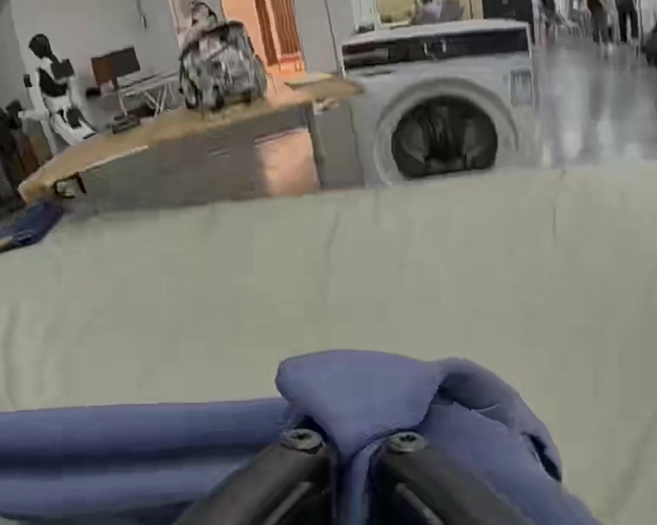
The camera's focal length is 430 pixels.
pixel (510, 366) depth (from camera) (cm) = 40.3
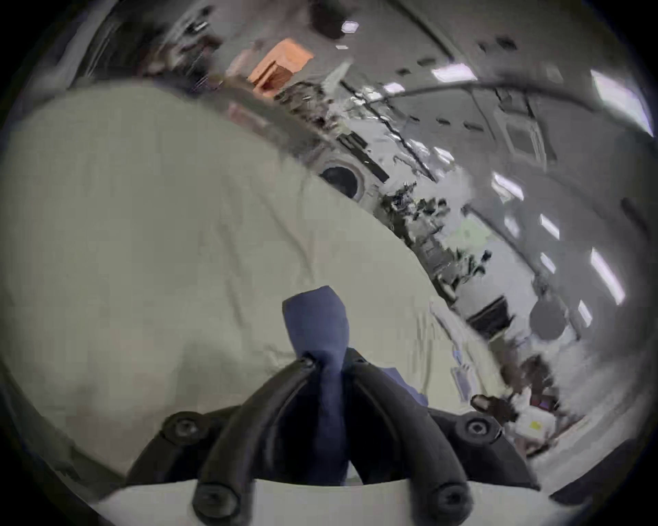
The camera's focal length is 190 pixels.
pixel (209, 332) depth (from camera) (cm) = 19.9
